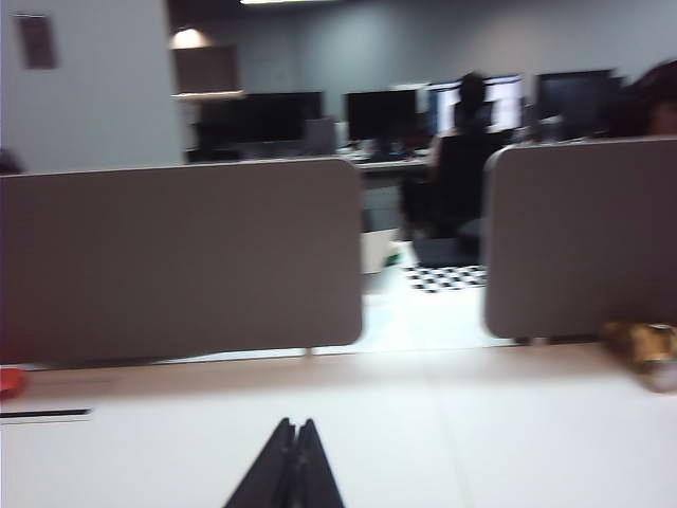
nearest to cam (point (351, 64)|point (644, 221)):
point (644, 221)
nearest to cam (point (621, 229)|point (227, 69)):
point (621, 229)
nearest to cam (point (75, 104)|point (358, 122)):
point (75, 104)
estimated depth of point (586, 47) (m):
4.14
